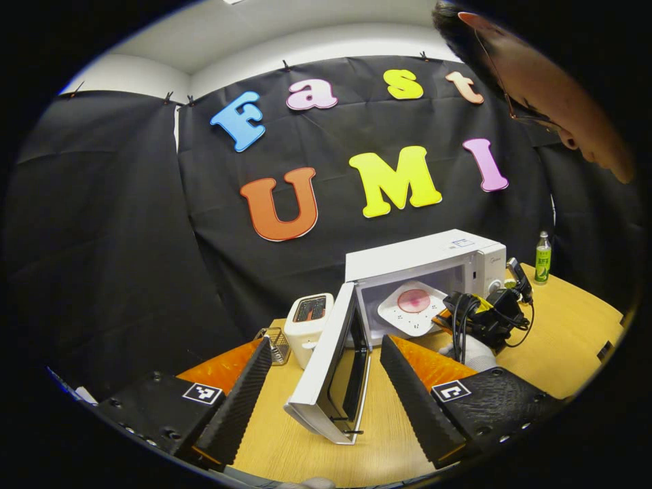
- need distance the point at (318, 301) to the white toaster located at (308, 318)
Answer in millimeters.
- My estimate is 88 mm.
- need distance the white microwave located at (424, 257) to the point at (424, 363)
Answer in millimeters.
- My estimate is 429 mm.
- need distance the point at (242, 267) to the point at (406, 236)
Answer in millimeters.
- My estimate is 679 mm.
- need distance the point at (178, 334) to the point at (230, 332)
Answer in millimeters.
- My estimate is 257 mm.
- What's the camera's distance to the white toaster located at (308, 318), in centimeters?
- Close to 48.4 cm.
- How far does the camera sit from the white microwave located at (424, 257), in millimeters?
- The camera is 480 mm from the white microwave located at (424, 257).
